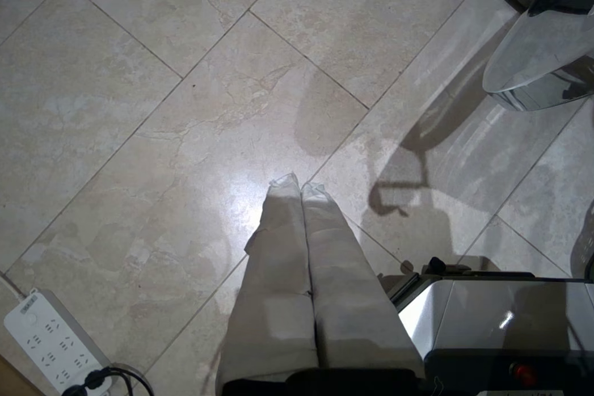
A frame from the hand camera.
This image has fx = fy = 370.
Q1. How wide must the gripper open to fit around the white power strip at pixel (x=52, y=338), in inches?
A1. Looks like 4 in.

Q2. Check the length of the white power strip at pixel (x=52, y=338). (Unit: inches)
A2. Somewhere around 7 in.

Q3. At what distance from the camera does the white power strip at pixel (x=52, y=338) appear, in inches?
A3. I'd estimate 28 in.

